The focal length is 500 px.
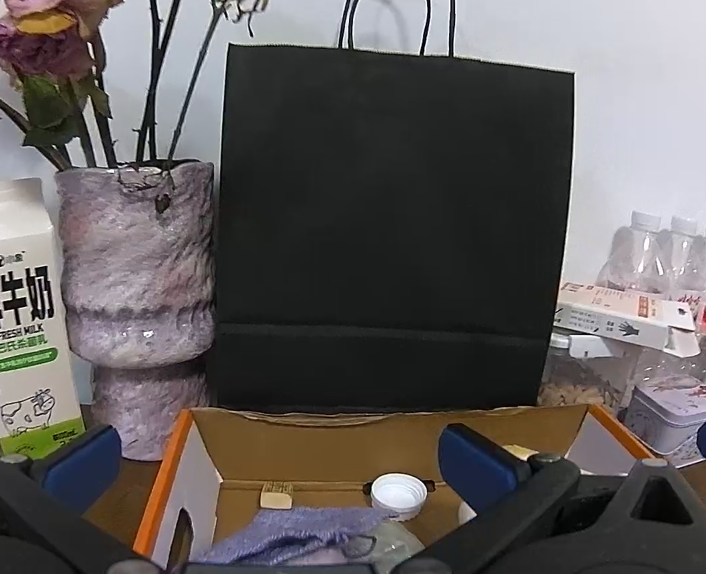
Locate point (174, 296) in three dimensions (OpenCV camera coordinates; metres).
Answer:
(-0.127, 0.006, 0.339)

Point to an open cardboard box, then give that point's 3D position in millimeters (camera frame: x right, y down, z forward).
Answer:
(337,435), at (-10, 108, 354)

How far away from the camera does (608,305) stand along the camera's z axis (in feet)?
1.274

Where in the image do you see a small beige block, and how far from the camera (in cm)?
(277, 495), 35.0 cm

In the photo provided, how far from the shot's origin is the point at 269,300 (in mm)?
350

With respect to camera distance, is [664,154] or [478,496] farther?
[664,154]

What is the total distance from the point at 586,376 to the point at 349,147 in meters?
0.281

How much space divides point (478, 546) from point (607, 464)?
343 mm

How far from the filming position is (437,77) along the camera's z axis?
0.322 meters

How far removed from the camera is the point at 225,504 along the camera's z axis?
1.092 feet

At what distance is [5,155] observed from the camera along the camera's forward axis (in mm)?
402

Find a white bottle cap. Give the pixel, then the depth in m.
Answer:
(398, 495), 0.348 m

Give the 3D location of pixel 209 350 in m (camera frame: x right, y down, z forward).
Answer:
(-0.110, 0.049, 0.371)

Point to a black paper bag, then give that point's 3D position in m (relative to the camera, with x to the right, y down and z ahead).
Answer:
[390, 235], at (0.026, -0.036, 0.345)

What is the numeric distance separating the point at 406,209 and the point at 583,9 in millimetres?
319

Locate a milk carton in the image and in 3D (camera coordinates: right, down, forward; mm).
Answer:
(17, 315), at (-232, 18, 290)

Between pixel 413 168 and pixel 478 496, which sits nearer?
pixel 478 496

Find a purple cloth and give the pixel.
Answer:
[290, 528]

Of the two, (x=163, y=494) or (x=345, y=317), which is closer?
(x=163, y=494)

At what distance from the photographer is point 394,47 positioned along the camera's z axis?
0.418 meters

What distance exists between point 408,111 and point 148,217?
191 mm

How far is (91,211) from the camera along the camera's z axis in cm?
30.6

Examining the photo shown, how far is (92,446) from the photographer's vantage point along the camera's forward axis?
10.8 cm
